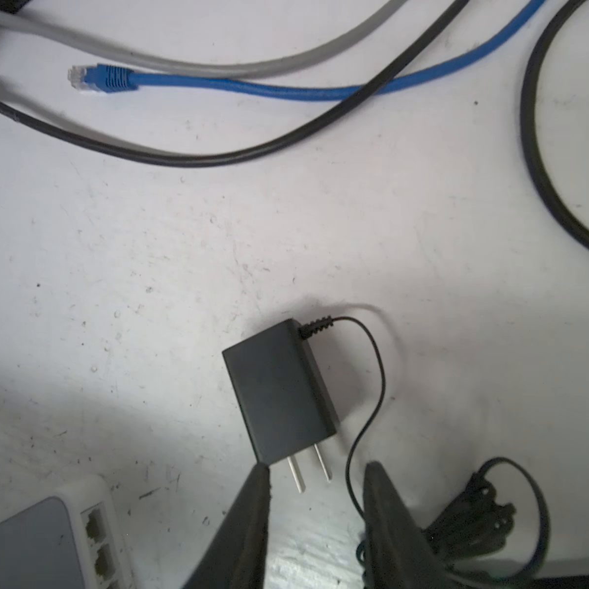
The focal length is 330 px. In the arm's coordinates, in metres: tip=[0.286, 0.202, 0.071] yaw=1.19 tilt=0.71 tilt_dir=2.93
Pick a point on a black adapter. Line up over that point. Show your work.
Black adapter: pixel (287, 410)
Spot straight below the gripper: (332, 438)
Offset right in the picture ~ -0.015 m
Offset up in the picture ~ 0.014 m
Picture right, in the arm's axes = (cos(yaw), sin(yaw)) = (cos(1.19), sin(1.19)) = (0.372, 0.928)
Picture up, in the arm's axes = (-sin(yaw), cos(yaw)) = (-0.928, 0.372)
Move = offset right * picture right + offset up * picture up = -0.015 * (0.372, 0.928) + 0.014 * (-0.928, 0.372) = (-0.019, -0.009) m
New position = tip + move = (0.286, 0.202) + (-0.019, -0.009) = (0.267, 0.193) m
Distance to move = sqrt((-0.019)**2 + (-0.009)**2) = 0.021 m
Already lined up (within 0.02 m)? 0.021 >= 0.02, so no
